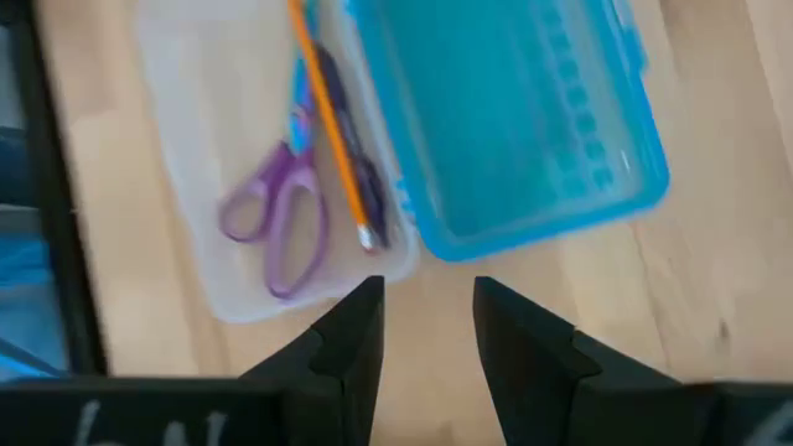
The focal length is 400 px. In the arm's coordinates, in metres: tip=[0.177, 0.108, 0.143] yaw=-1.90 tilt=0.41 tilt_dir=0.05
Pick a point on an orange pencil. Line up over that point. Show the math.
Orange pencil: pixel (362, 224)
Spot straight below the gripper: (445, 257)
Offset right in the picture ≈ -0.052 m
Offset up in the picture ≈ 0.020 m
Picture right, in the arm's axes = (cos(yaw), sin(yaw)) = (cos(-1.90), sin(-1.90)) = (-0.323, -0.946)
Picture up, in the arm's axes = (-sin(yaw), cos(yaw)) = (0.946, -0.323)
Move = offset right × picture right + offset up × picture up = -0.052 × (-0.323, -0.946) + 0.020 × (0.946, -0.323) = (0.036, 0.043) m
Target = tip + move = (0.177, 0.108) + (0.036, 0.043) = (0.213, 0.151) m
Distance to move = √(0.036² + 0.043²) = 0.056 m
Already lined up (within 0.02 m)? 0.056 ≥ 0.02, so no
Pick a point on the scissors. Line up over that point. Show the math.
Scissors: pixel (285, 175)
Spot straight below the gripper: (445, 257)
Offset right in the picture ≈ -0.107 m
Offset up in the picture ≈ 0.053 m
Picture right, in the arm's axes = (cos(yaw), sin(yaw)) = (cos(-1.90), sin(-1.90)) = (-0.323, -0.946)
Picture up, in the arm's axes = (-sin(yaw), cos(yaw)) = (0.946, -0.323)
Move = offset right × picture right + offset up × picture up = -0.107 × (-0.323, -0.946) + 0.053 × (0.946, -0.323) = (0.085, 0.084) m
Target = tip + move = (0.177, 0.108) + (0.085, 0.084) = (0.262, 0.192) m
Distance to move = √(0.085² + 0.084²) = 0.120 m
Already lined up (within 0.02 m)? 0.120 ≥ 0.02, so no
